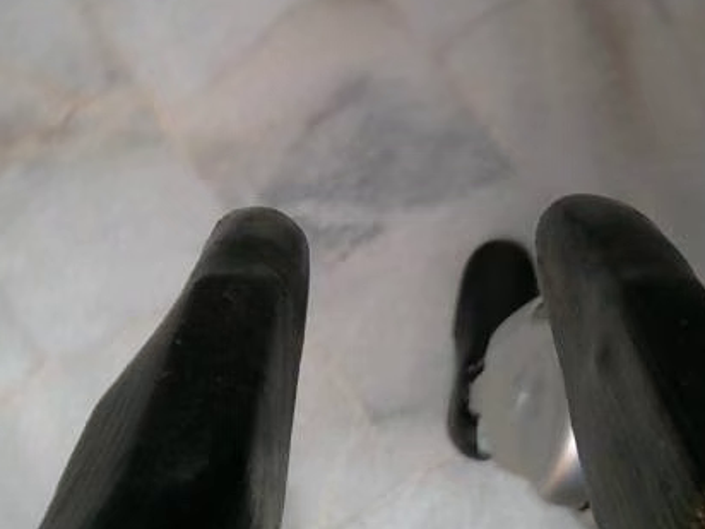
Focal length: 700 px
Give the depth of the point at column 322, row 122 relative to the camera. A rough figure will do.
0.66 metres
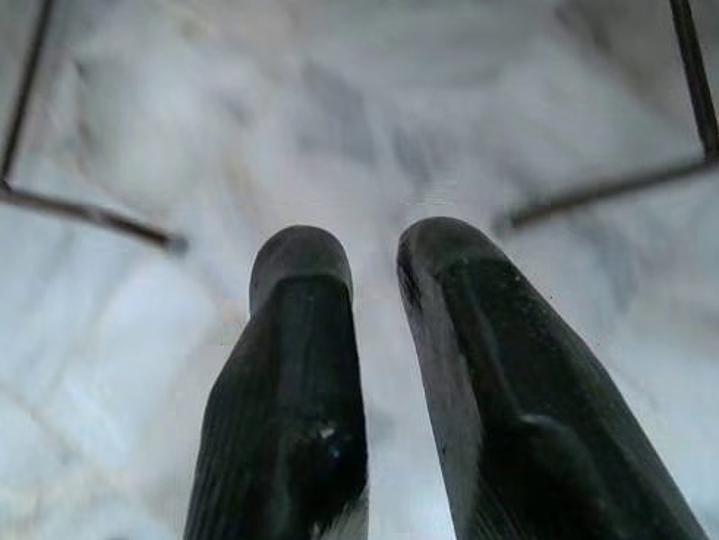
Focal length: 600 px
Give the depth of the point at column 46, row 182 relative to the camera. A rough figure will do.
0.85 metres
